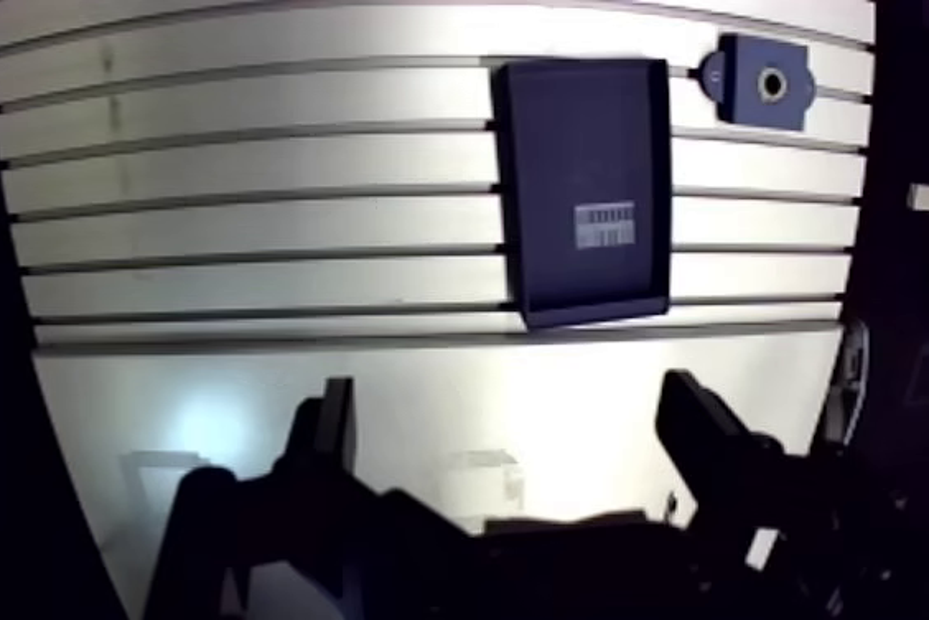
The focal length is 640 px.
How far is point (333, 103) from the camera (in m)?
0.46
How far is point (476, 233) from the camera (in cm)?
49.9
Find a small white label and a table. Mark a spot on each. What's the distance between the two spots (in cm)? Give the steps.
Small white label: pixel (605, 225), depth: about 49.0 cm
Table: pixel (282, 215), depth: about 49.1 cm
Gap in the image plane: about 25.9 cm
Depth gap = 49.1 - 49.0 = 0.1 cm
Distance = sqrt(gap in the image plane^2 + depth gap^2) = sqrt(25.9^2 + 0.1^2) = 25.9 cm
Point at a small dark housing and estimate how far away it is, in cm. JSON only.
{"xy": [758, 84], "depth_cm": 42.4}
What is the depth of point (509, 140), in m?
0.45
